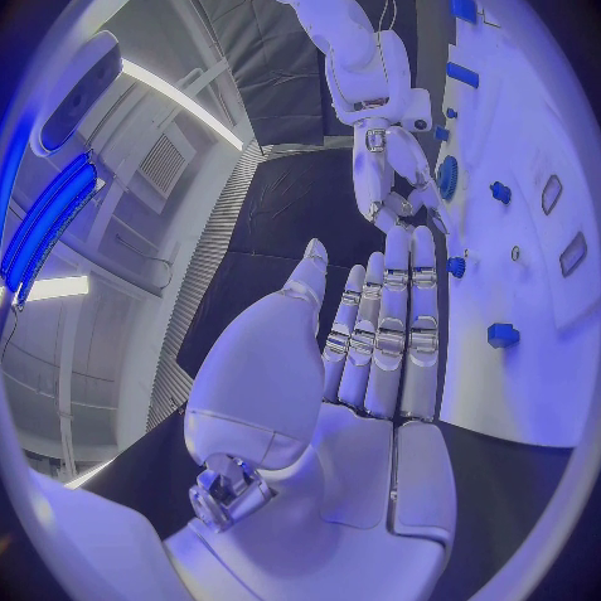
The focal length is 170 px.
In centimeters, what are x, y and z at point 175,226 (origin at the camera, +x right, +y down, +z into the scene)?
(-131.6, -62.8, 147.0)

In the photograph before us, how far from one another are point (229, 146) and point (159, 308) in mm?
1579

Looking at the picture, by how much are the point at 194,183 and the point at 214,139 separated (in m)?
0.578

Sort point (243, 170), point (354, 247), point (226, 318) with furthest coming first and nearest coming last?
point (243, 170) > point (226, 318) > point (354, 247)

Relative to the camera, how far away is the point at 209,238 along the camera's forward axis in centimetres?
129.2

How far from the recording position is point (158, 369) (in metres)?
1.204

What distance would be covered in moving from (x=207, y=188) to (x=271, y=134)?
2.843 feet

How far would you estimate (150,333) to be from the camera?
4.358 ft

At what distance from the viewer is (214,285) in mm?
1032

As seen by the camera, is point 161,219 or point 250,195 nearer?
point 250,195

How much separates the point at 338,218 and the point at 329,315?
1.303 ft

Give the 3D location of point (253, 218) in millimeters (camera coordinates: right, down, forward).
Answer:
(-301, -423, 1036)

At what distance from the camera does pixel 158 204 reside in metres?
1.379

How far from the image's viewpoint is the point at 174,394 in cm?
106.7

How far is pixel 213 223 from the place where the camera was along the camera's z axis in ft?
4.345

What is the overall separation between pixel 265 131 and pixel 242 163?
48.1 cm

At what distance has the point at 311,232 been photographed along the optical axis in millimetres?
845

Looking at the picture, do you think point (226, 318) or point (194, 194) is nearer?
point (226, 318)

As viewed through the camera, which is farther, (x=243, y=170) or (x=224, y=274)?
(x=243, y=170)

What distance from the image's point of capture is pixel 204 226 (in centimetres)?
137.4

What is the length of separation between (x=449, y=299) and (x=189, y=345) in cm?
127.3

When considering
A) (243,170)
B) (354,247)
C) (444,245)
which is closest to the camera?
(444,245)

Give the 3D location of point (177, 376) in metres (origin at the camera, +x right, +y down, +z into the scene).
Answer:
(-0.976, 0.474, 1.100)
